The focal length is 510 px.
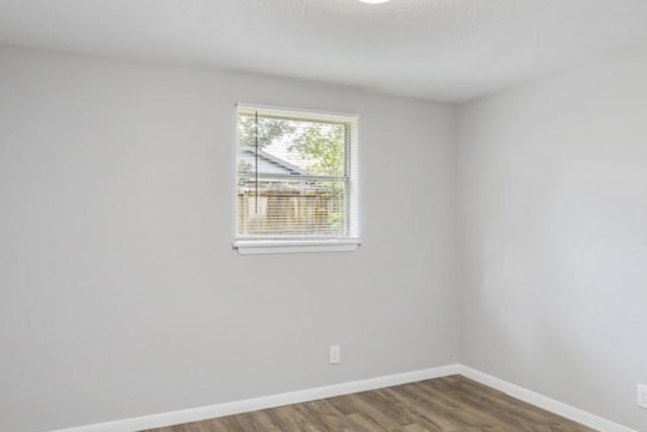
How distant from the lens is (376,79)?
3767 mm

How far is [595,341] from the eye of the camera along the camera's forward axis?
319cm

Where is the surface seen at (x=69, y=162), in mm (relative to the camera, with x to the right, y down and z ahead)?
(-1544, -327, 3235)

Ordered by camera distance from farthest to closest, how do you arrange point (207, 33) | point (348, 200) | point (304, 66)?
1. point (348, 200)
2. point (304, 66)
3. point (207, 33)

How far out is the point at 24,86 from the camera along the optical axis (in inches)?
124

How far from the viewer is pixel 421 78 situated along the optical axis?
145 inches

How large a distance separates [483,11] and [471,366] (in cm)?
296

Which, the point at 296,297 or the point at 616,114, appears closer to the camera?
the point at 616,114

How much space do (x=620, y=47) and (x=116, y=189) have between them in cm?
324

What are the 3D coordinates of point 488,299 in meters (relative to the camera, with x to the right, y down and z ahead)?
(1.37, 0.69, 4.13)

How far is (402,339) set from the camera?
4218 mm

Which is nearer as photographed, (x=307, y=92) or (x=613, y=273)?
(x=613, y=273)

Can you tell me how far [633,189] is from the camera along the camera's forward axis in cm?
297

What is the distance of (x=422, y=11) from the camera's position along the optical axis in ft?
8.39

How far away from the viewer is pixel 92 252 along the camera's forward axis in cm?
328

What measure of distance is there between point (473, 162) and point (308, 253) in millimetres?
1641

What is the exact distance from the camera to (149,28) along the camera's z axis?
2836 mm

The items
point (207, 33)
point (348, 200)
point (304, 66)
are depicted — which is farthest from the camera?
point (348, 200)

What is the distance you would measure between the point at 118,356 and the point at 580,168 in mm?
3248

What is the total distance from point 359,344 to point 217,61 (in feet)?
7.67

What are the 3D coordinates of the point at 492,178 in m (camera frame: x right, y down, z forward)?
(1.39, -0.31, 4.08)

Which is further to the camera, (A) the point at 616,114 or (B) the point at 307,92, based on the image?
(B) the point at 307,92

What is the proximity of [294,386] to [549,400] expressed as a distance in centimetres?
183
